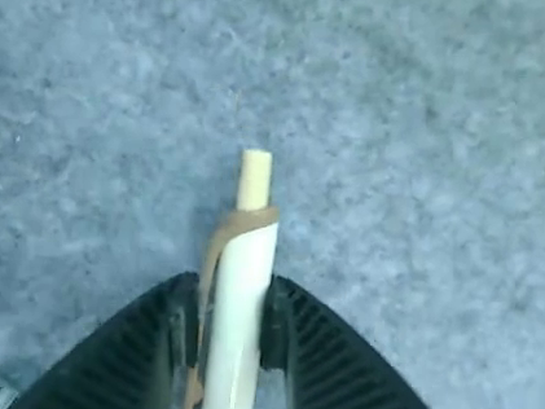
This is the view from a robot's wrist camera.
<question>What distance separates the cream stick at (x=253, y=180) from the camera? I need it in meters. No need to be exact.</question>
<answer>It's about 0.12 meters away.</answer>
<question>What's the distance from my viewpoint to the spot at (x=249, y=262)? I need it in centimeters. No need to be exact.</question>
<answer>It's roughly 12 centimeters from the lens.</answer>
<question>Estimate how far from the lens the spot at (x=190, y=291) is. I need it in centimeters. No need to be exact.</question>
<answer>Looks like 12 centimeters.</answer>
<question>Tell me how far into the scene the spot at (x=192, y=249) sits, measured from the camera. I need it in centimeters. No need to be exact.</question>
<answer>The depth is 13 centimeters.</answer>
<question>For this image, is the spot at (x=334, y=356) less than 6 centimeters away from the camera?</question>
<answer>No</answer>
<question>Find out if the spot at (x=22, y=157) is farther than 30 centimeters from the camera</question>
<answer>No</answer>
